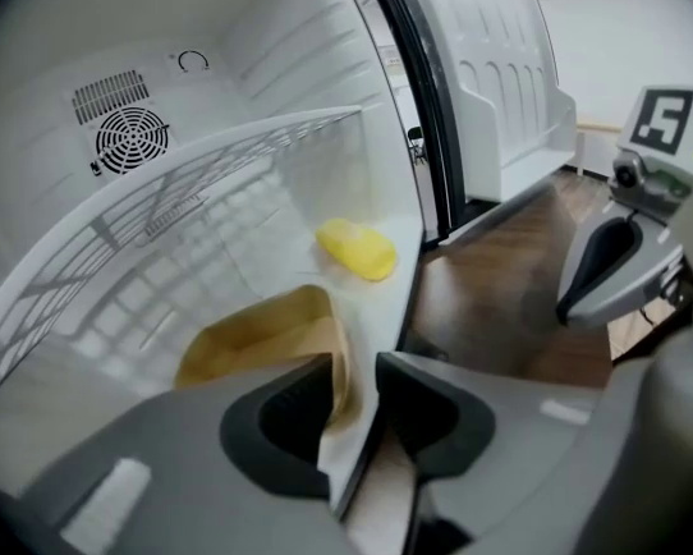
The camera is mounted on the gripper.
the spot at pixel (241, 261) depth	0.25 m
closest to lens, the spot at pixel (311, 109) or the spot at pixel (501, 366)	The spot at pixel (501, 366)
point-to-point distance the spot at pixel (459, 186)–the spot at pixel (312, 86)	0.23 m
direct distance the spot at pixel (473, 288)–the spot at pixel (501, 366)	0.10 m
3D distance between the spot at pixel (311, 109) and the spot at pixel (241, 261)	0.23 m
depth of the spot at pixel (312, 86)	0.17 m
